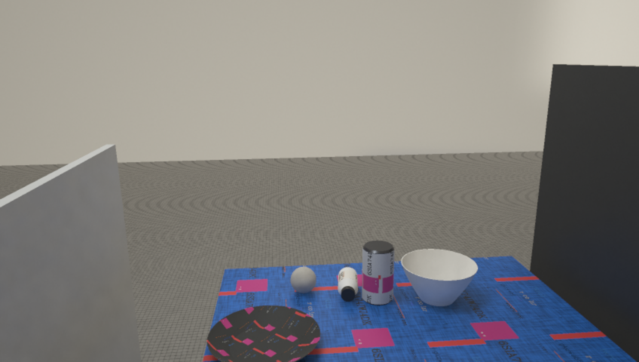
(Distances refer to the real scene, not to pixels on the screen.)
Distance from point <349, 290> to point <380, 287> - 7 cm
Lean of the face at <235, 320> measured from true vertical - 58 deg
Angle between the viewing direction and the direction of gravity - 75 deg
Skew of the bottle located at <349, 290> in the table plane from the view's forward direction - 3 deg
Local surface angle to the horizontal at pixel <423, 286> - 63 deg
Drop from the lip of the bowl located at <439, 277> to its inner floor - 7 cm
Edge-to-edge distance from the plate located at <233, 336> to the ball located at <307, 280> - 8 cm
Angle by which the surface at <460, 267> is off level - 64 deg
